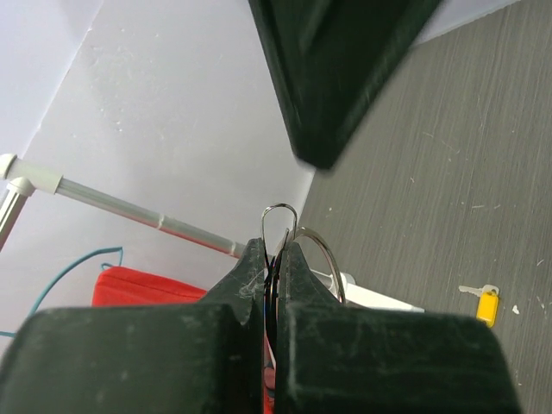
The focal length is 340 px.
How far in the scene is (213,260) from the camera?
0.778 meters

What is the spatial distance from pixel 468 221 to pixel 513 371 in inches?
7.99

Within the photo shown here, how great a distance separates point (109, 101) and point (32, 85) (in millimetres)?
126

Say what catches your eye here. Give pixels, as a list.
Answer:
- keyring (318, 258)

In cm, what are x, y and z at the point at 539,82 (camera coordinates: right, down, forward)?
(38.5, -18.5, 48.9)

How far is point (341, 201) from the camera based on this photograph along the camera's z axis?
0.752 meters

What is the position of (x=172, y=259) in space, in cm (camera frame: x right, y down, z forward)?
(-22.6, 11.0, 73.1)

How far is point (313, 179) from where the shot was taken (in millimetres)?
873

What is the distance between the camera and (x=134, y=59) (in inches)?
26.70

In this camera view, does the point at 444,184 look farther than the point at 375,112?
No

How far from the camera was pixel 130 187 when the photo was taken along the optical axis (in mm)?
685

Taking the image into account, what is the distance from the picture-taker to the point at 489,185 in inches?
19.41

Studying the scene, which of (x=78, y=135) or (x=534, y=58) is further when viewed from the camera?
(x=78, y=135)

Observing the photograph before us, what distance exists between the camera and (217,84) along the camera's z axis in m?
0.770

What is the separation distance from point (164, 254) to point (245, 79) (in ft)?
1.462

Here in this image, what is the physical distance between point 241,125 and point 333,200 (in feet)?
0.919

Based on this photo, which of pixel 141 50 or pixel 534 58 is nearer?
pixel 534 58

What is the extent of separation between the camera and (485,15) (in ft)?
2.026
